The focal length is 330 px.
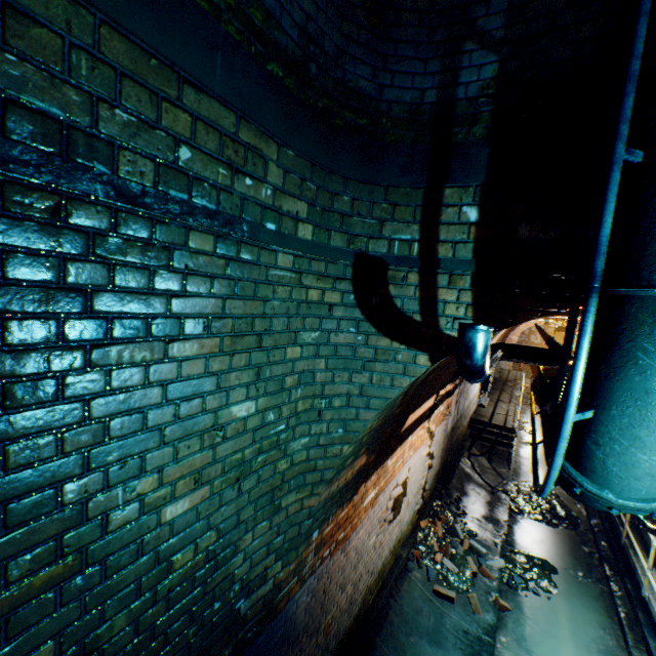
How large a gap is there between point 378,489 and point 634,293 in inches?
132

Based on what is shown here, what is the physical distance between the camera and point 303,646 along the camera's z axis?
110 inches

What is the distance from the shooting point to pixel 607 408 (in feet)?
4.37

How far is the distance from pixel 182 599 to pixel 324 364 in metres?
1.43

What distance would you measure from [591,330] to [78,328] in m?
1.96

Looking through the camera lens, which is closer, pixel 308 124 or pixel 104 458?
pixel 104 458

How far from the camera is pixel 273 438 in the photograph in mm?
2031

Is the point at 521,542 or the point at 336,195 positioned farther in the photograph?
the point at 521,542

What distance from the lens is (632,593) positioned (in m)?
5.43

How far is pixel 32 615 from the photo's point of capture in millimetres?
1074

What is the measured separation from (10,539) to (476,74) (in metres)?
3.09

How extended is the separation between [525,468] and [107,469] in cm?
1190

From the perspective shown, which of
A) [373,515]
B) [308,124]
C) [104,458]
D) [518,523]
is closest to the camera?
[104,458]

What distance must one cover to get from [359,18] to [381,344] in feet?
6.79

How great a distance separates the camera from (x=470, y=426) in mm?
11156

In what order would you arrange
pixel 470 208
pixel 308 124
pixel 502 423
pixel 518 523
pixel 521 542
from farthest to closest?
pixel 502 423 > pixel 518 523 > pixel 521 542 > pixel 470 208 > pixel 308 124

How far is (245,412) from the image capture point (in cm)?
180

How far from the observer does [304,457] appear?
7.50 feet

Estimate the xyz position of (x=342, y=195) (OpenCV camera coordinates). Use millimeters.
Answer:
(98, -873, 2156)

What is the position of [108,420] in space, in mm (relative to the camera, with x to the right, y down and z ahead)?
(-801, 338, 1194)

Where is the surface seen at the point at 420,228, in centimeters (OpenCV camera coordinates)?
(63, -67, 221)

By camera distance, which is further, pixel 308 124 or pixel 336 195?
pixel 336 195

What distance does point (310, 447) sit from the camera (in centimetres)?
229
